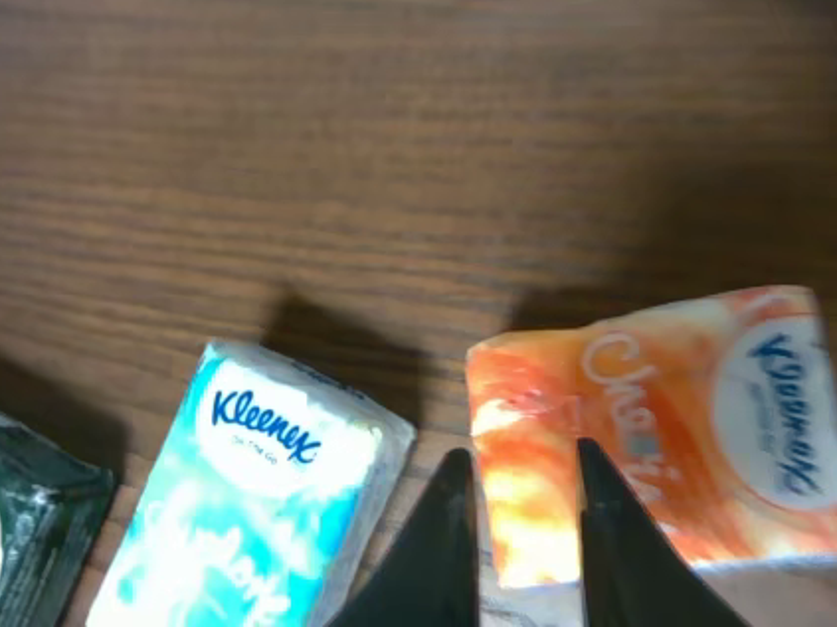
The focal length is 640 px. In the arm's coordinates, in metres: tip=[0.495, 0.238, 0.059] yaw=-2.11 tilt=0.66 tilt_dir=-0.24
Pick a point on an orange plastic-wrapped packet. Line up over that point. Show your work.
Orange plastic-wrapped packet: at (691, 380)
Spot straight below the gripper: (539, 479)
Gap right in the image ≈ 0.028 m
Gap up in the image ≈ 0.019 m
Image right, in the arm's axes = (cos(yaw), sin(yaw)) = (cos(-2.11), sin(-2.11)) = (-0.513, -0.858)
Image up, in the arm's axes = (-sin(yaw), cos(yaw)) = (0.858, -0.513)
Move = gap right · image right + gap up · image up = 0.028 · (-0.513, -0.858) + 0.019 · (0.858, -0.513) = (0.002, -0.034) m
Target = tip + move = (0.495, 0.238) + (0.002, -0.034) = (0.497, 0.204) m
Length of the move = √(0.002² + (-0.034)²) = 0.034 m
Already lined up (within 0.02 m)? 0.034 ≥ 0.02, so no
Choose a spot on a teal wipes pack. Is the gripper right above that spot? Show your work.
Teal wipes pack: at (281, 459)
Spot straight below the gripper: (539, 479)
Gap right in the image ≈ -0.060 m
Gap up in the image ≈ 0.001 m
Image right, in the arm's axes = (cos(yaw), sin(yaw)) = (cos(-2.11), sin(-2.11)) = (-0.513, -0.858)
Image up, in the arm's axes = (-sin(yaw), cos(yaw)) = (0.858, -0.513)
Move = gap right · image right + gap up · image up = -0.060 · (-0.513, -0.858) + 0.001 · (0.858, -0.513) = (0.032, 0.051) m
Target = tip + move = (0.495, 0.238) + (0.032, 0.051) = (0.527, 0.289) m
Length of the move = √(0.032² + 0.051²) = 0.060 m
Lined up (within 0.02 m)? 0.060 ≥ 0.02, so no
